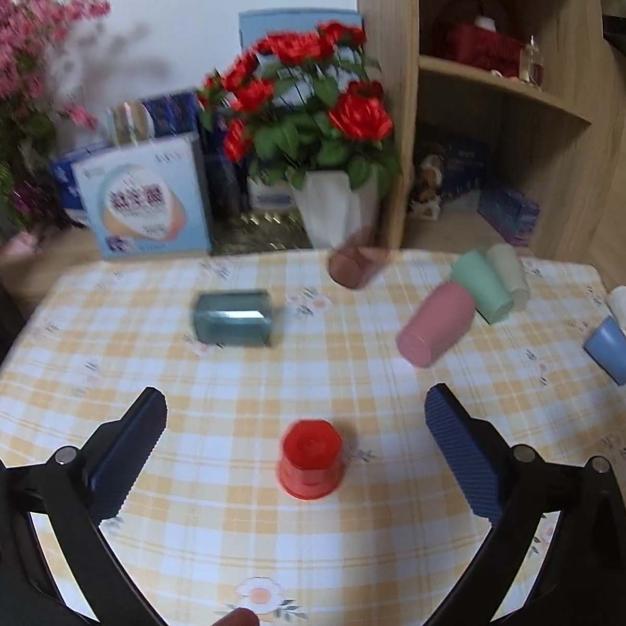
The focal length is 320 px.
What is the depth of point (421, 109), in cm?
68.1
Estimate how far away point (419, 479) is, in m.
0.261
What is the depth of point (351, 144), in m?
0.401
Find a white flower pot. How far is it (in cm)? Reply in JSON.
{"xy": [334, 212], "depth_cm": 50.9}
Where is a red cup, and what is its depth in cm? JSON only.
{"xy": [311, 467], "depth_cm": 22.2}
